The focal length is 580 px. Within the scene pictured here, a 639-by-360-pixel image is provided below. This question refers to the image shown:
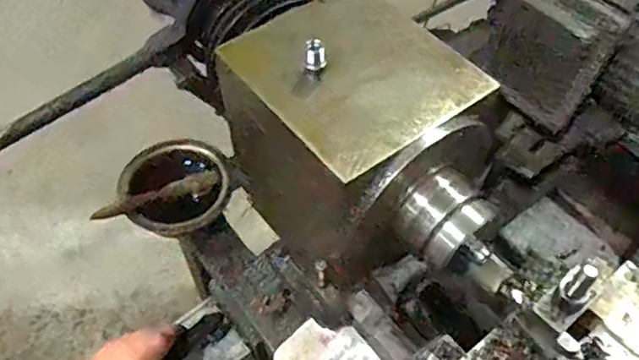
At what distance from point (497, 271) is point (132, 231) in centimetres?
128.4

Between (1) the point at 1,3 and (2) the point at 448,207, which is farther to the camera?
(1) the point at 1,3

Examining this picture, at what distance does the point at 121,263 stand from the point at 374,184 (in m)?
1.347

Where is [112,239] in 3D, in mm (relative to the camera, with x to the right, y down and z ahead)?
(-608, 175, 1698)

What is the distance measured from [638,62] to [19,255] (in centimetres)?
161.8

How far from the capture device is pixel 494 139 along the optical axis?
2.258 ft

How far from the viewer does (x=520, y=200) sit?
0.718 meters

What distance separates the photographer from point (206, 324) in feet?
2.237

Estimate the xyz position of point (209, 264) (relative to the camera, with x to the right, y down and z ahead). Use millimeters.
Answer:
(-140, 108, 732)

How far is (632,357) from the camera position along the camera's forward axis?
1.364 ft

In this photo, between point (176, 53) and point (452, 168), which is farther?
point (452, 168)

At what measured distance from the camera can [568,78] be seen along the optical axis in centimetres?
59.5

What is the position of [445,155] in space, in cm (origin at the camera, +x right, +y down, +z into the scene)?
(14.9, -3.0, 68.7)

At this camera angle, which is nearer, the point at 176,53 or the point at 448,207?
the point at 448,207

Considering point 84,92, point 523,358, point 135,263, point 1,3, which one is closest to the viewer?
point 523,358

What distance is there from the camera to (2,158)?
166.3 centimetres

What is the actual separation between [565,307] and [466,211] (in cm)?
9.3

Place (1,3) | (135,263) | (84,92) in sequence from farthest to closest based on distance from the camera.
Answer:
(135,263) → (1,3) → (84,92)

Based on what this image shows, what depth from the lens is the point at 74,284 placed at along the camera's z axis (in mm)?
1520

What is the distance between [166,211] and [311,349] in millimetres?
245

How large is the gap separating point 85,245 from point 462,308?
4.722 feet

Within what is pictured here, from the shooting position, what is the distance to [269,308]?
0.671m

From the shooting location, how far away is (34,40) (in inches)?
28.69
